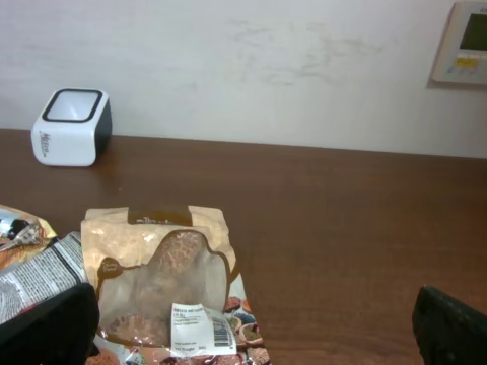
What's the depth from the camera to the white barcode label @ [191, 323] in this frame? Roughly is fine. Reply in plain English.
From the lens, the white barcode label @ [191, 323] is about 248 millimetres away.

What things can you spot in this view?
There are some food-style packets, a small white device with a dark-rimmed top, a wall-mounted panel with a screen, and two dark gripper fingers.

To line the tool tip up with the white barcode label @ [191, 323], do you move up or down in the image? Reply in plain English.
In the camera picture, the vertical way to aim at the white barcode label @ [191, 323] is down.

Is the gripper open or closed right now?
It's open.

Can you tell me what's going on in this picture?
A gripper's dark fingers reach in over a brown wooden surface where packets lie at the left, with a small white device by the pale wall behind.

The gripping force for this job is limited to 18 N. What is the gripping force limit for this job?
The gripping force limit is 18 N.

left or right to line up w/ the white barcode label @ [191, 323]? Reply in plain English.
The white barcode label @ [191, 323] is positioned to the gripper's left.

